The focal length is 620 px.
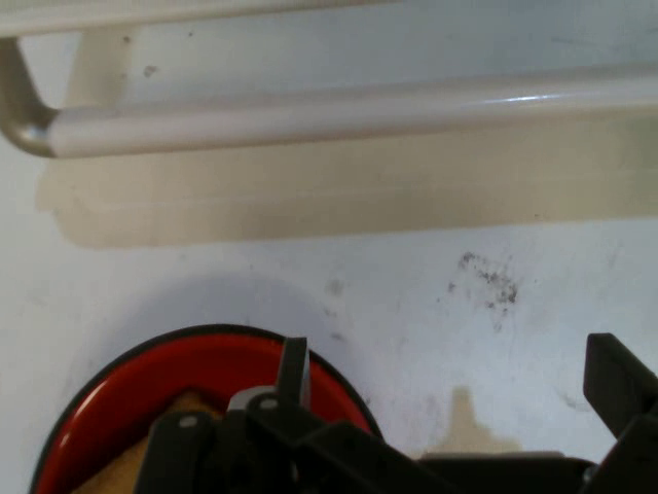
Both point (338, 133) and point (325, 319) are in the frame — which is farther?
point (325, 319)

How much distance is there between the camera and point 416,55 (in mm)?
358

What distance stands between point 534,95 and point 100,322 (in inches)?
9.61

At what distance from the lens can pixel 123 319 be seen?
333mm

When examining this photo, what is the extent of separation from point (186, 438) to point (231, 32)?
0.309 meters

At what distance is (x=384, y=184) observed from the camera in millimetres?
340

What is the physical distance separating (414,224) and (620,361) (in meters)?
0.187

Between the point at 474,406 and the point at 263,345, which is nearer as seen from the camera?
the point at 263,345

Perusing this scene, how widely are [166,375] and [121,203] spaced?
11.7cm

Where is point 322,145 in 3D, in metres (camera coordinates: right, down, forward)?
(-0.004, -0.057, 0.350)

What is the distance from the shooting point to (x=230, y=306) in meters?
0.329

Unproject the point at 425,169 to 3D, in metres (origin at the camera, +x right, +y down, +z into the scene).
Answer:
(0.052, -0.042, 0.340)

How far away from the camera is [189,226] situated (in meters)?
0.344

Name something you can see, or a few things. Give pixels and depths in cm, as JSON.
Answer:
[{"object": "bowl", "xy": [145, 362], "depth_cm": 27.0}, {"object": "handle", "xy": [338, 110], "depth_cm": 22.6}, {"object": "bread", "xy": [120, 468], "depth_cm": 26.3}]

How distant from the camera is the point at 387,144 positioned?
0.347 meters

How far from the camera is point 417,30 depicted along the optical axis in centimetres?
36.2

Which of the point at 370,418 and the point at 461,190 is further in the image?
the point at 461,190

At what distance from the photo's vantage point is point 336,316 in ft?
1.057
